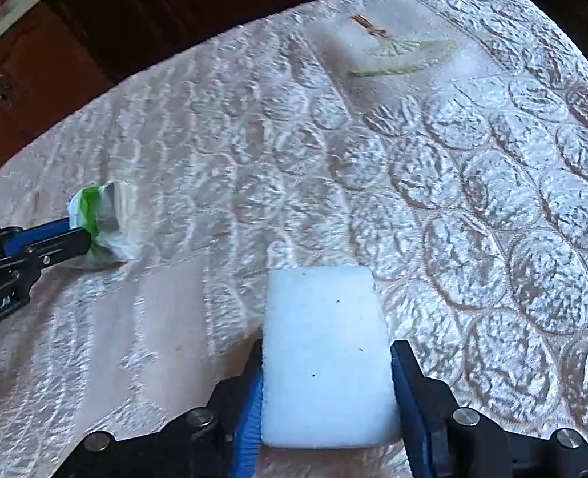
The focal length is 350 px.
> Compute the norm of the vector from point <297, 28> to point <52, 146>. [mm] Roughly is fine.
About 342 mm
> Compute the norm of the vector from point <395, 456> to point <182, 257>. [mm] Roughly is fine.
About 142 mm
> Compute the norm of the vector from point <319, 376> to point <539, 17>. [mm] Roughly is fine.
About 279 mm
> Could you estimate how far point <319, 376> is from the camera in mm? Roughly is fine.
About 96 mm
> Estimate the distance between the camera and point <182, 257>. [mm] Roughly is fine.
About 185 mm
